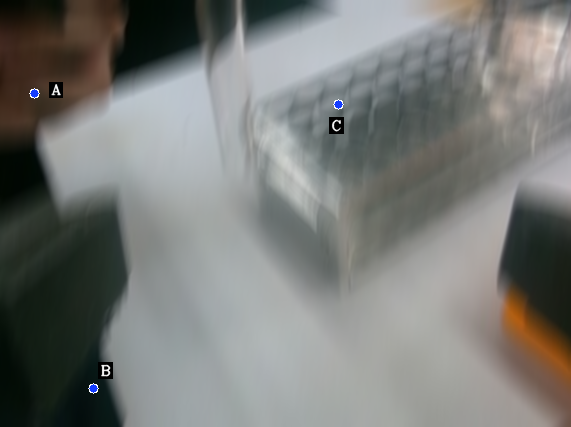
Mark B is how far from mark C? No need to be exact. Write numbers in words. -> twenty-two centimetres
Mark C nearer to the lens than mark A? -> nope
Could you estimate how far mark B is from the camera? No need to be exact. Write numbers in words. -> twenty-one centimetres
